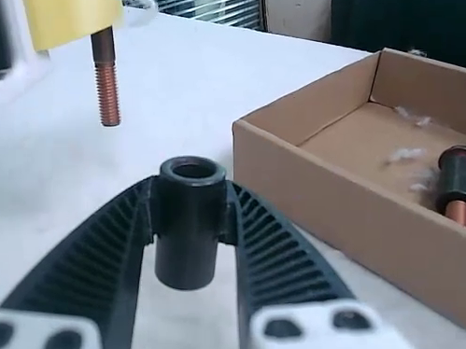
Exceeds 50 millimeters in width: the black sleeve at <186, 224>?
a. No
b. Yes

a.

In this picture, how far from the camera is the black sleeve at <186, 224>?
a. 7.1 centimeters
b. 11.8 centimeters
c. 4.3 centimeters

b.

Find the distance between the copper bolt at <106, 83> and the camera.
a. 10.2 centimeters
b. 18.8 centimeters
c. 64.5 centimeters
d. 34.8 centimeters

b.

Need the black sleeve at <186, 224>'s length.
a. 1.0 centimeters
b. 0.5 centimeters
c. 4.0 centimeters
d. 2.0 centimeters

c.

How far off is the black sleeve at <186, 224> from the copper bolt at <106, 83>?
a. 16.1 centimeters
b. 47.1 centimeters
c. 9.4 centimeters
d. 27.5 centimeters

c.

